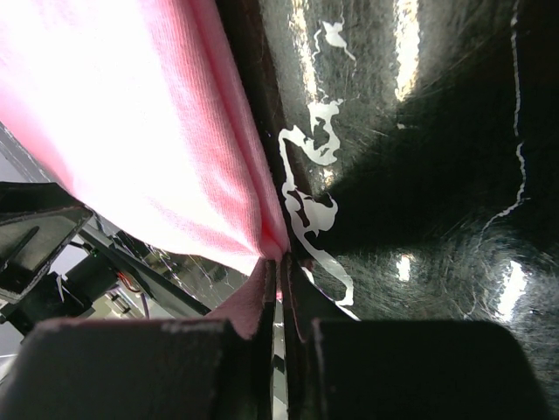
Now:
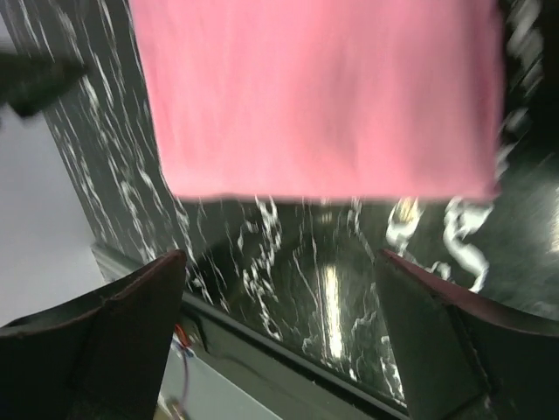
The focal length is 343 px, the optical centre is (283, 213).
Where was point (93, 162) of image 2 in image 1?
out of view
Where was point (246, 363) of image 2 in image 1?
[185, 313]
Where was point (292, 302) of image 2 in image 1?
[189, 271]
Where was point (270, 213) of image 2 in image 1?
hidden
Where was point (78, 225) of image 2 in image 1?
[7, 170]
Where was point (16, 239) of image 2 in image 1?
out of view
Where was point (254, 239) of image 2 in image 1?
hidden
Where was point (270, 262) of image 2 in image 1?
hidden
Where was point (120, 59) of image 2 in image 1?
out of view
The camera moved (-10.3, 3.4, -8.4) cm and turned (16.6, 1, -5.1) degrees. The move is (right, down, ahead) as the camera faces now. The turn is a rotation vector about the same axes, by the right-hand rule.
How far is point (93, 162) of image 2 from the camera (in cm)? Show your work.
Same point in image 1: out of view, so can't triangulate
Estimated depth ~ 55.0 cm
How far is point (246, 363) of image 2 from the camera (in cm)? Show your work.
Same point in image 1: (185, 313)
Lens distortion: small
Corrected for the turn = (185, 313) rotated by (-16.6, -1, 5.1) degrees = (150, 424)
Parallax in x = 150 - 246 = -96 px
Pixels from centre = 150 - 283 = -133 px
Depth = (focal length * move right - pixels from centre * move ahead) / parallax = (343 * (-10.3) - (-133) * (-8.4)) / (-96) = (-3532.9 - 1117.2) / (-96) = -4650.1 / (-96) = 48.4 cm
